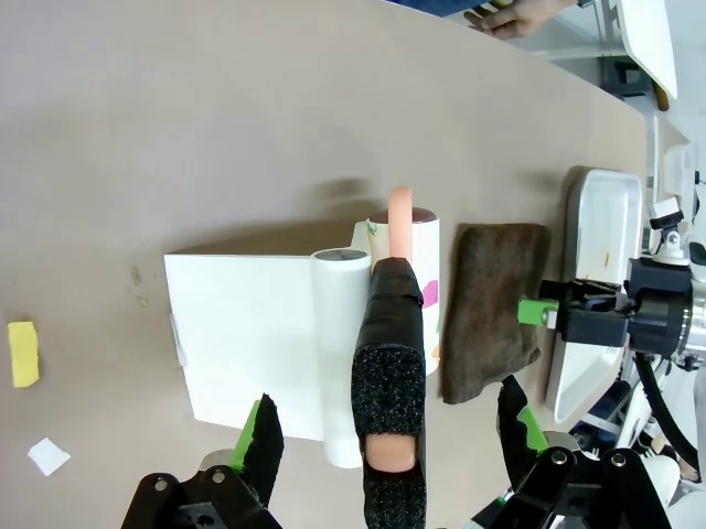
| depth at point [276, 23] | 8.0 in |
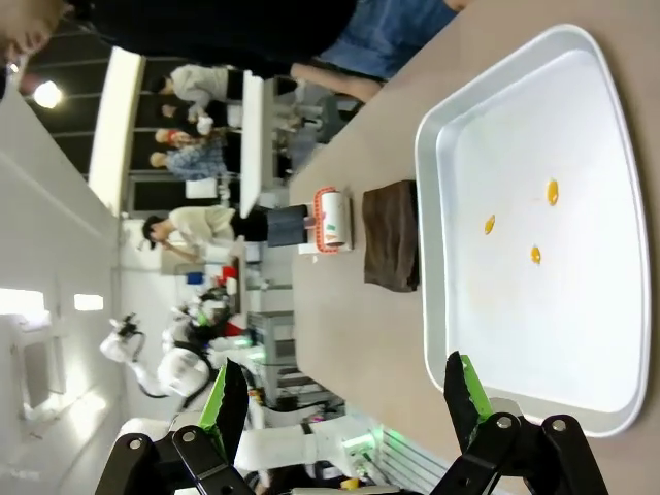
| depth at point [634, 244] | 9.0 in |
